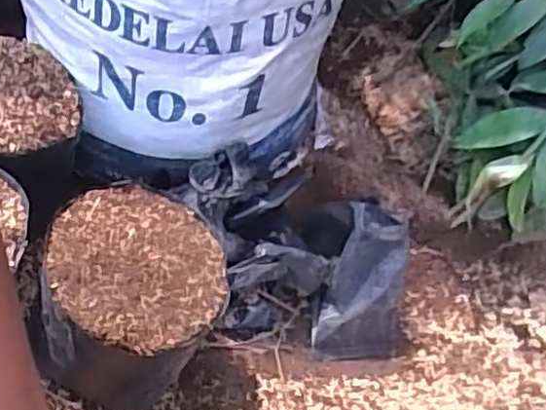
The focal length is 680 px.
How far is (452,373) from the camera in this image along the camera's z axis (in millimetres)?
819

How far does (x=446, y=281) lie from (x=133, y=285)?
45.7 cm

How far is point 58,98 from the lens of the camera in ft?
2.206

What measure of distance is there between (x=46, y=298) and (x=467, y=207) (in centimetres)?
53.2

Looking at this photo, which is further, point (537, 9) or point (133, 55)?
point (537, 9)

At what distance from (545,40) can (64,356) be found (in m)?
0.577

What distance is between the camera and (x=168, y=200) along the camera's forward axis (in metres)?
0.650

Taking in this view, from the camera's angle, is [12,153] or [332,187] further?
[332,187]

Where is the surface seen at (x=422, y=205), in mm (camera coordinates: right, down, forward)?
(172, 0, 906)

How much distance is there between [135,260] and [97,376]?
11.2cm

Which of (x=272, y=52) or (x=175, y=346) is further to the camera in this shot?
(x=272, y=52)

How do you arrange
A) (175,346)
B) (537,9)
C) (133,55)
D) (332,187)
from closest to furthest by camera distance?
(175,346), (133,55), (537,9), (332,187)

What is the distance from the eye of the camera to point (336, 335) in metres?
0.784

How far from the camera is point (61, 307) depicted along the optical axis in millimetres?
542

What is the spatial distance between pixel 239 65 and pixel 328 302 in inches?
11.03

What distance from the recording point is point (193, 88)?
705mm

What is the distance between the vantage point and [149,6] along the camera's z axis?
638 millimetres

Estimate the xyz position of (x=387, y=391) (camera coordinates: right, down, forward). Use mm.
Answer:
(114, 201, 783)

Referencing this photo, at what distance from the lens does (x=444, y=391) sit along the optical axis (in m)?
0.794

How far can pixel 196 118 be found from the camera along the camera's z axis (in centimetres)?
72.5

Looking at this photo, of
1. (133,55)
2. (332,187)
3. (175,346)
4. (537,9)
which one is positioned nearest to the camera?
(175,346)

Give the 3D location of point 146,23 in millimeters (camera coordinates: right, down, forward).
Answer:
(-125, -177, 651)

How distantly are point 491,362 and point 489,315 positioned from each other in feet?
0.286
